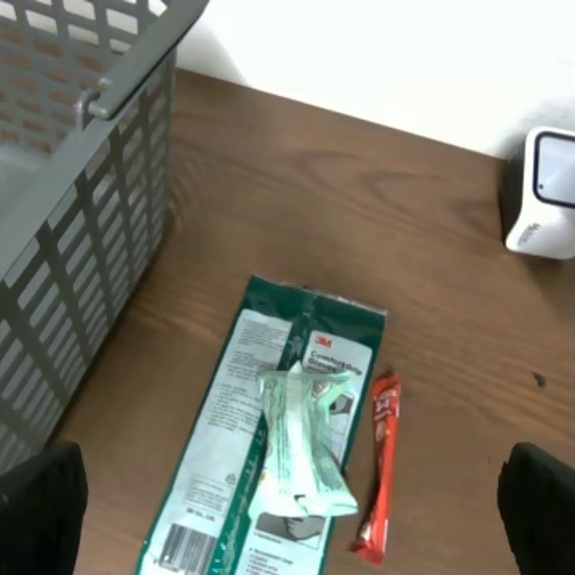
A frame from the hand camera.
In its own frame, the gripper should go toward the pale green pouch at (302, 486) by 0.011 metres to the right and 0.233 metres down.
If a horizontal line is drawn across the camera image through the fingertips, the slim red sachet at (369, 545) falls below it.
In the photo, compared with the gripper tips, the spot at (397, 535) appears lower.
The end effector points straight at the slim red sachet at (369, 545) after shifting 0.063 metres to the right and 0.282 metres down.
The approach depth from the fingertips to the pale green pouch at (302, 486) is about 0.214 metres.
